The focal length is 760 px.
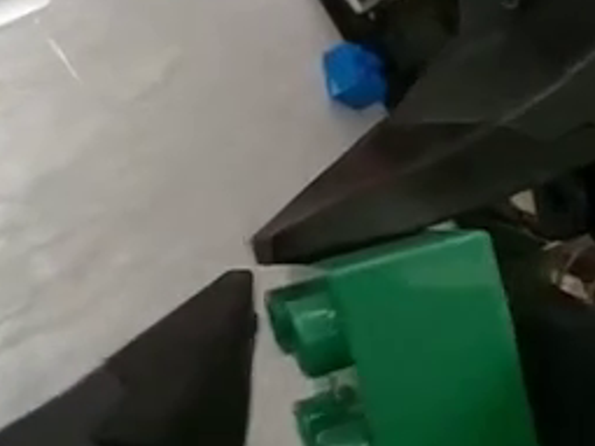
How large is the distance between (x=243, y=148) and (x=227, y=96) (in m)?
0.03

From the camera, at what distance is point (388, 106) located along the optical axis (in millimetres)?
505

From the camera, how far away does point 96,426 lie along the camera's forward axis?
0.06m

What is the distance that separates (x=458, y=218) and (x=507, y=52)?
0.04 meters

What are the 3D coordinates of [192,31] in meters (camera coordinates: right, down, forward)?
(-0.053, -0.097, 0.377)

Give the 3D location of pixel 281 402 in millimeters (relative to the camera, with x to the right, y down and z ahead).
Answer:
(-7, 79, 340)

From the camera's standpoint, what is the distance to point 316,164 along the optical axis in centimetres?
42.2

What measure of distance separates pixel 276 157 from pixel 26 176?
0.15 m

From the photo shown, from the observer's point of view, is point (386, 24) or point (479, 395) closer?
point (479, 395)

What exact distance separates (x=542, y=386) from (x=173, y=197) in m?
0.26

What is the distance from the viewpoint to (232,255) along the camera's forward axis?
1.136 ft

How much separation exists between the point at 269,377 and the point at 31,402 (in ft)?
0.38

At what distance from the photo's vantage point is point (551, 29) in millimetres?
128

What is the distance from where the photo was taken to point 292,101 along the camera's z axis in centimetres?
42.7

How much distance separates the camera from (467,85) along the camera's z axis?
0.13m

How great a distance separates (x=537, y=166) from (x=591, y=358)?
0.04m

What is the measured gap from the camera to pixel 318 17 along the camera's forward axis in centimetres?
48.2

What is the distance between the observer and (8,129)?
274 millimetres

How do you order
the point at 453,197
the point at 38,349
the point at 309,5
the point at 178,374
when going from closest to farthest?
the point at 178,374, the point at 453,197, the point at 38,349, the point at 309,5

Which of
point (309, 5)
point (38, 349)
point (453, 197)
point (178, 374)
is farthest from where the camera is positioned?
point (309, 5)

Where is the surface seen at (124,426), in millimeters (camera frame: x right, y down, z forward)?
(-14, 17, 63)

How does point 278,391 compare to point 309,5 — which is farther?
point 309,5

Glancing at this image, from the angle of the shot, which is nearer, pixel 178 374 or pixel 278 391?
pixel 178 374
